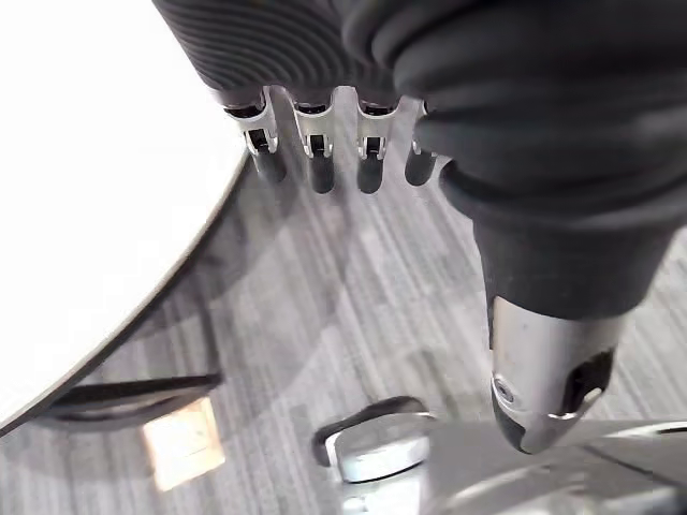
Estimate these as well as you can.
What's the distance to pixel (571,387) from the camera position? about 77mm
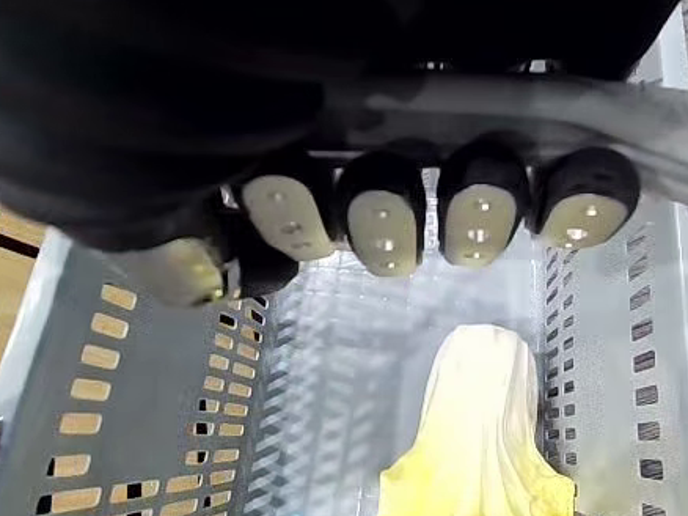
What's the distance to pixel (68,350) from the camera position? about 183mm
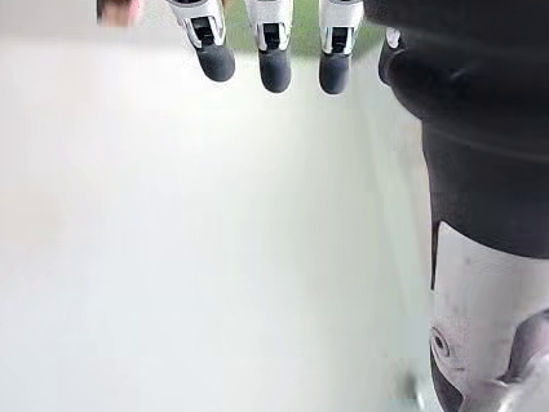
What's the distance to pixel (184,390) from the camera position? about 1528mm
